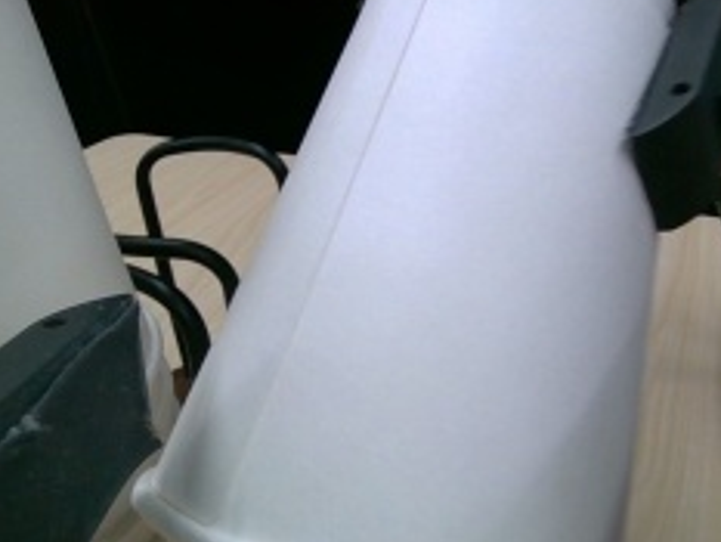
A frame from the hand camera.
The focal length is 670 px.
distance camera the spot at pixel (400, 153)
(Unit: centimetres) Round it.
9cm
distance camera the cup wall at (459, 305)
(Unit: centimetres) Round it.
8cm
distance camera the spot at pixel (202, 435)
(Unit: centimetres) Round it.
10cm
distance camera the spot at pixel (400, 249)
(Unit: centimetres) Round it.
8cm
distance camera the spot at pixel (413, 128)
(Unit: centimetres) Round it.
9cm
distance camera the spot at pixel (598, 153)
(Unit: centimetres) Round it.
9cm
